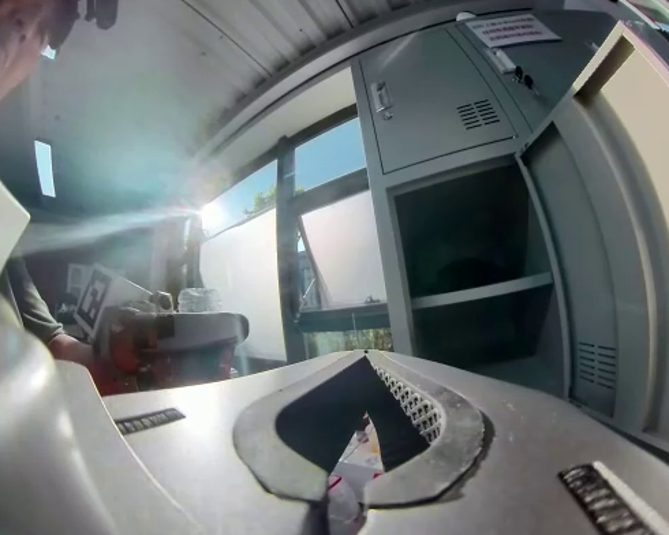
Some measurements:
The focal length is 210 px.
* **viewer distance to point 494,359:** 42 centimeters
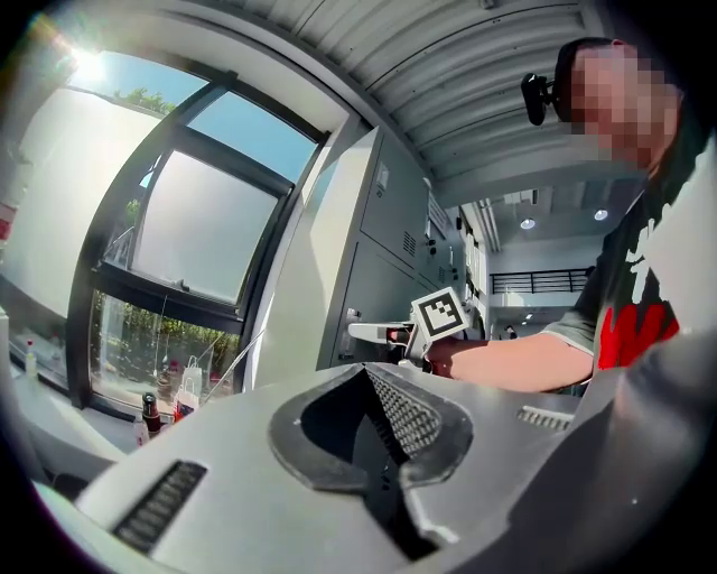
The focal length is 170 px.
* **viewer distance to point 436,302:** 23 centimeters
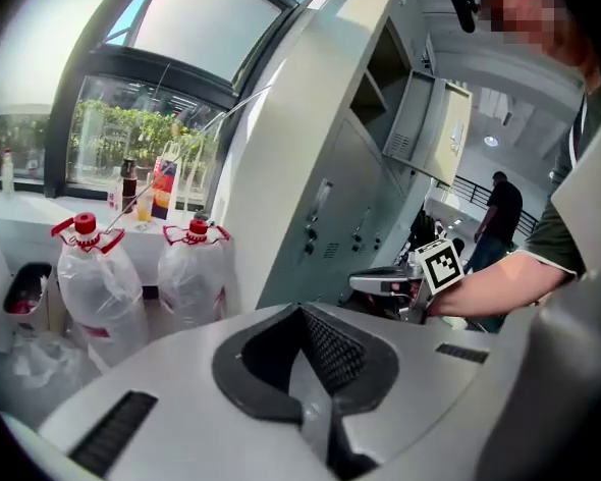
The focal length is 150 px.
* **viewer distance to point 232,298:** 55 centimeters
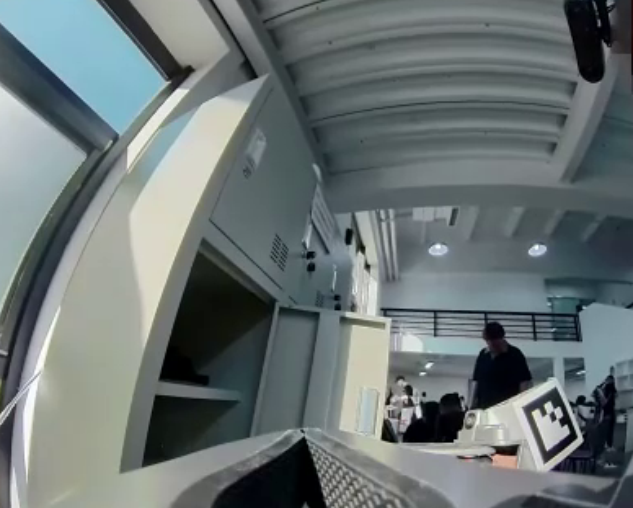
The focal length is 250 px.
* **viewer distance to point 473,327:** 595 centimeters
